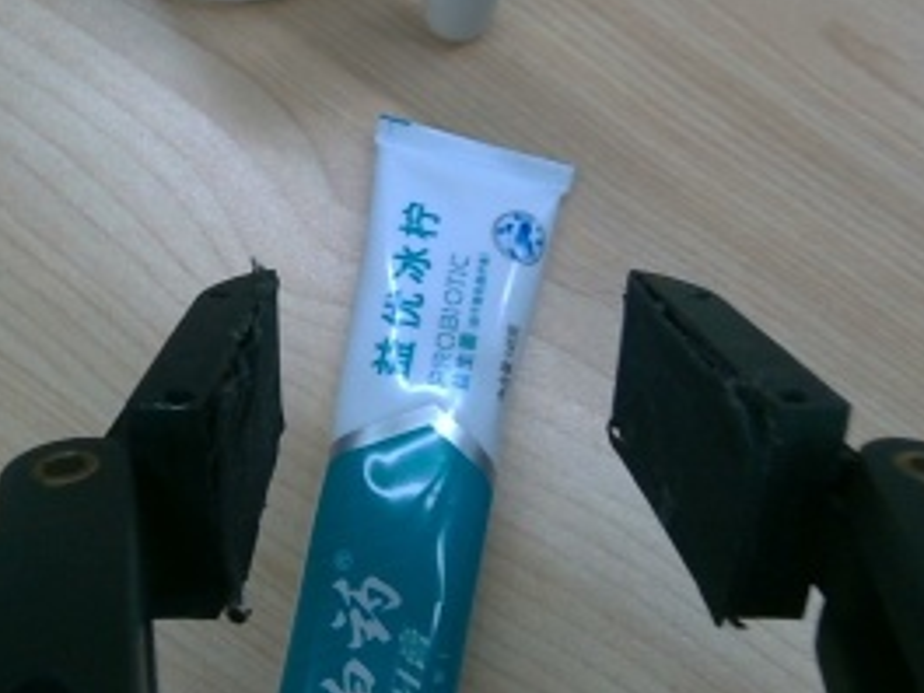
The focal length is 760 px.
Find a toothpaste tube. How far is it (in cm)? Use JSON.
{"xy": [467, 194], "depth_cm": 16.7}
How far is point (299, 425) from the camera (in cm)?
16.9
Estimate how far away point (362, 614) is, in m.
0.140
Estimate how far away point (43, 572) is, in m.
0.055
